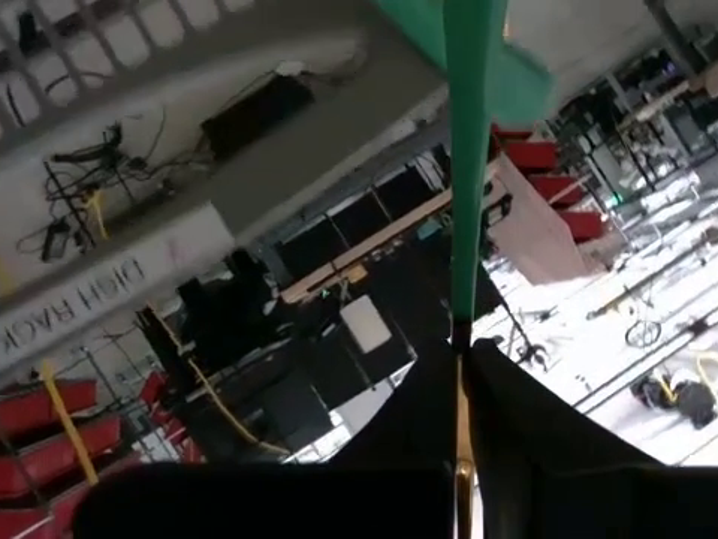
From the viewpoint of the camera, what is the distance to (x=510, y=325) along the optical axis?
128.73 inches

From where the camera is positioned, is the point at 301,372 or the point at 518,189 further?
the point at 518,189

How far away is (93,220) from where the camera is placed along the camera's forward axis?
238.9 cm

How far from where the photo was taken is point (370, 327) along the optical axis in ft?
7.999

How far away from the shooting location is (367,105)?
142 millimetres

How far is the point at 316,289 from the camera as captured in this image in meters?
2.362

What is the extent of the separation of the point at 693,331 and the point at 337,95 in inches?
151.61

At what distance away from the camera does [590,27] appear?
11.449 feet

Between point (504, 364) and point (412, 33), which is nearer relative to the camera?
point (504, 364)

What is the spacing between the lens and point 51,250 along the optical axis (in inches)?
95.88

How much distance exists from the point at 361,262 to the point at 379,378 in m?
0.662

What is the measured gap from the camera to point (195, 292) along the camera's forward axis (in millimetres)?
2795

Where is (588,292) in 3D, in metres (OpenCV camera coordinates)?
(1.704, 0.173, 3.445)

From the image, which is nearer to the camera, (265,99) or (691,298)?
(265,99)

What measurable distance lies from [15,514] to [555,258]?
362.2 centimetres

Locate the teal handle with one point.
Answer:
(470, 178)

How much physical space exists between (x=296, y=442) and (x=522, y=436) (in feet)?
8.138

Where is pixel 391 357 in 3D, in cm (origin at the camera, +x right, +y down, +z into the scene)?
(18.2, 48.0, 265.5)
